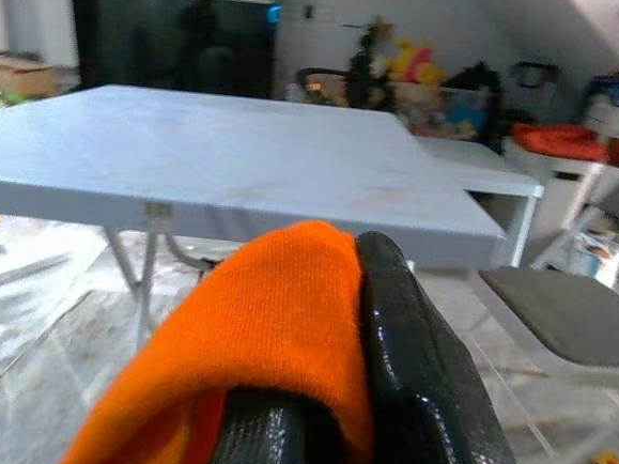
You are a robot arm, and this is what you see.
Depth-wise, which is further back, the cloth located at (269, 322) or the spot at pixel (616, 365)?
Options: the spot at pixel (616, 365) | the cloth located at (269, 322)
the spot at pixel (616, 365)
